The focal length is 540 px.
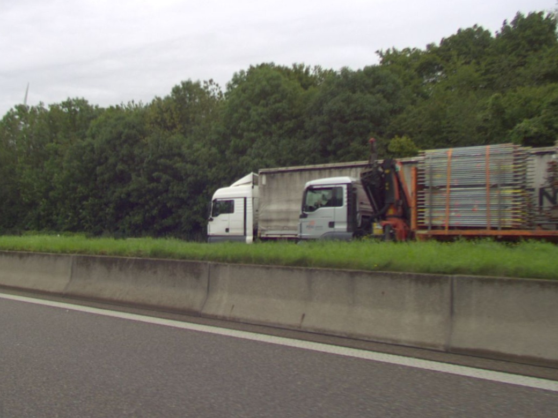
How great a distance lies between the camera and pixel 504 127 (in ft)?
121

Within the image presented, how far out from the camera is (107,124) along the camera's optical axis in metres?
60.3

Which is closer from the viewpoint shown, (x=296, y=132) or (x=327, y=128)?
(x=327, y=128)

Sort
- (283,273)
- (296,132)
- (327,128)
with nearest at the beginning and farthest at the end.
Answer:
1. (283,273)
2. (327,128)
3. (296,132)

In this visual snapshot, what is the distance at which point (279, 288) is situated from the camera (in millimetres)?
7470

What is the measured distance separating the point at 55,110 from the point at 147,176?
23384 mm

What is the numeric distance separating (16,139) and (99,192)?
1367 cm

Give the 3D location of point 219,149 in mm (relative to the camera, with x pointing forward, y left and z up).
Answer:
(46635, 5333, 5073)

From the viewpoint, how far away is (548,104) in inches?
1367

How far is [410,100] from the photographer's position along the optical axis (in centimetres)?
4440

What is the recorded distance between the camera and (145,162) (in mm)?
51390

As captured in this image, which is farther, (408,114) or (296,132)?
(296,132)

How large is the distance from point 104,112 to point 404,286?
210 feet

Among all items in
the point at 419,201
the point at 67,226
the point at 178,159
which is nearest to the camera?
the point at 419,201

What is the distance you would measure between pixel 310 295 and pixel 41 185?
60621 mm

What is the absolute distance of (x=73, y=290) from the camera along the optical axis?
9.73 meters

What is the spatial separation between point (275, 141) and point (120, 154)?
57.1ft

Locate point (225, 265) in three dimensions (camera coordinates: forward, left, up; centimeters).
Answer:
(802, 83, -82)

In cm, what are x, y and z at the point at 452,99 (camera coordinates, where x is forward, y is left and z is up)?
(3784, -1109, 697)

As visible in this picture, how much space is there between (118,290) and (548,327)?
250 inches

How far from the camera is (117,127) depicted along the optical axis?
5327 cm

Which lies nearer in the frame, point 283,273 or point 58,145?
point 283,273

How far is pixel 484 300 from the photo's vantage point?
242 inches
